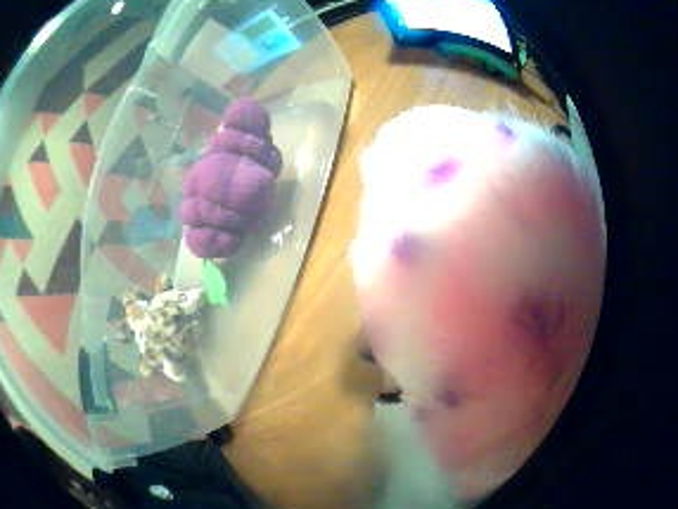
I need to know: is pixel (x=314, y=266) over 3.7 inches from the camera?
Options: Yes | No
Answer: Yes
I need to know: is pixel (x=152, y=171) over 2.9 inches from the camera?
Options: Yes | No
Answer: Yes
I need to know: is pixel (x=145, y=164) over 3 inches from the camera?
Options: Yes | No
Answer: Yes
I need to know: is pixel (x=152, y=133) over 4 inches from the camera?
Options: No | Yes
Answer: Yes
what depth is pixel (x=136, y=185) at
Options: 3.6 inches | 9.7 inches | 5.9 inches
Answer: 5.9 inches
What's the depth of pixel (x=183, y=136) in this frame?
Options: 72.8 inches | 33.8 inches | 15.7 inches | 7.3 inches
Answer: 7.3 inches
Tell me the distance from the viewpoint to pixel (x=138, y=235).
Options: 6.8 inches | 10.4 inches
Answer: 6.8 inches
